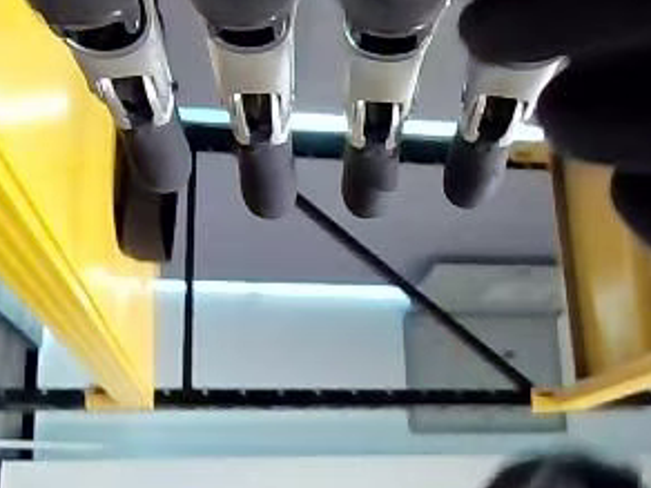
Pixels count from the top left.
- Does the spot at pixel (125, 47) appear closer to the camera than the spot at pixel (384, 130) in this picture?
- yes
- Camera distance of the spot at pixel (366, 81)? I need it in mm. A rough figure will do. Spell it out.
- one hundred seventy-three millimetres
- Depth to the spot at pixel (384, 41), please. I need it in mm. A rough figure will do. Spell it out.
- one hundred fifty-four millimetres
